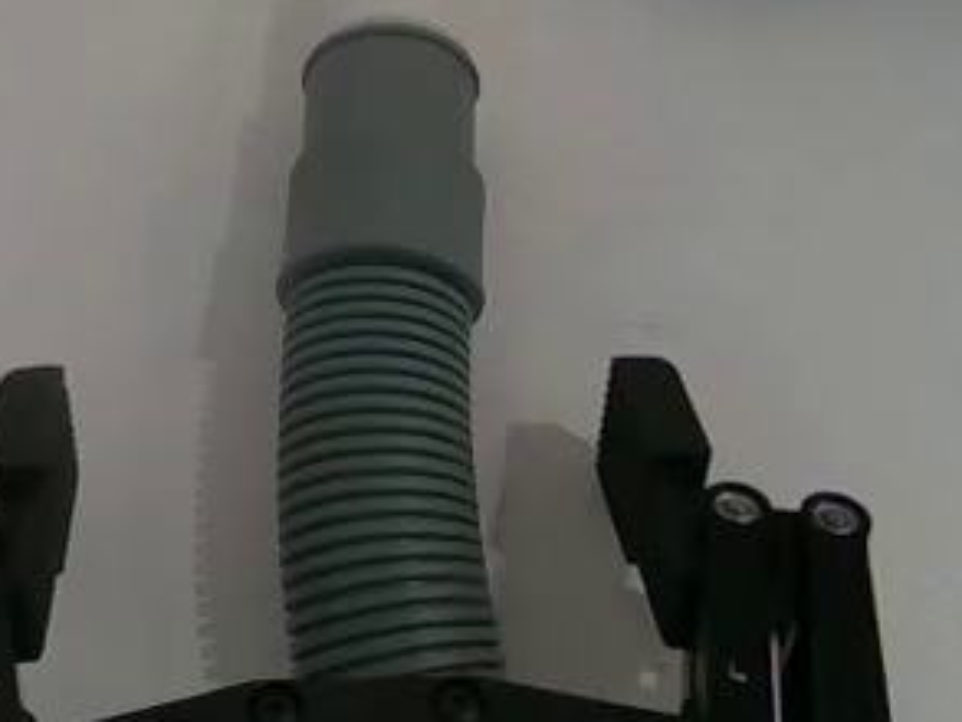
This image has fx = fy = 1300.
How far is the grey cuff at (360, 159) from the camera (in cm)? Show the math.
Actual size ≈ 2.0 cm
Endpoints: (297, 155), (478, 167)
Apparent size = √((478 - 297)² + (167 - 155)²) = 181 px
Depth = focal length · actual size / apparent size = 1300 · 2.0 / 181 = 14.4 cm
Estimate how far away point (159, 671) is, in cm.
12.8
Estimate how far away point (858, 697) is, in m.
0.112
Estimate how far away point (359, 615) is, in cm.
12.9
